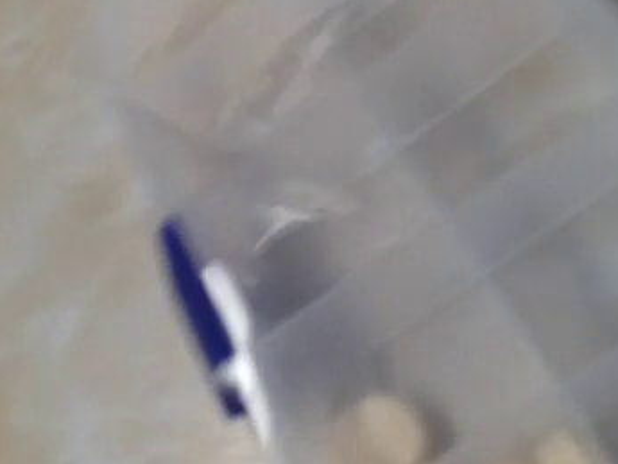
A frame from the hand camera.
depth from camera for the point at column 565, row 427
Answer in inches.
The depth is 4.4 inches.

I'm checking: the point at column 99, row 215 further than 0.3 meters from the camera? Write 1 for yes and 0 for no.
0

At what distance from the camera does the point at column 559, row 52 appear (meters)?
Its depth is about 0.133 meters.

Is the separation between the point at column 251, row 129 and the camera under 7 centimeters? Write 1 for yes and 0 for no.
0

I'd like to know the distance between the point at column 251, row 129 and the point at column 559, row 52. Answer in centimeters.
The distance is about 5.2 centimeters.

